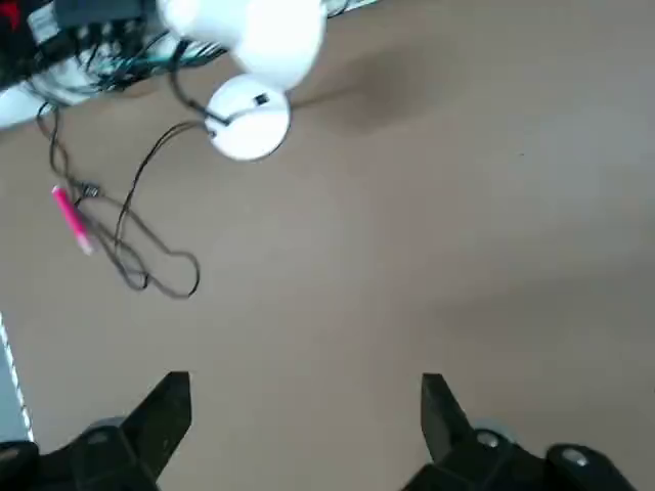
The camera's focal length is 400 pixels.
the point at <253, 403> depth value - 67.1 cm.
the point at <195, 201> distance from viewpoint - 67.3 cm.
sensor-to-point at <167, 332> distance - 68.8 cm.
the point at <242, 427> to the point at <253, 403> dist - 4.7 cm.
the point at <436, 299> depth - 62.5 cm.
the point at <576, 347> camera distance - 59.9 cm.
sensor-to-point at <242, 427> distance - 67.5 cm.
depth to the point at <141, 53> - 65.8 cm.
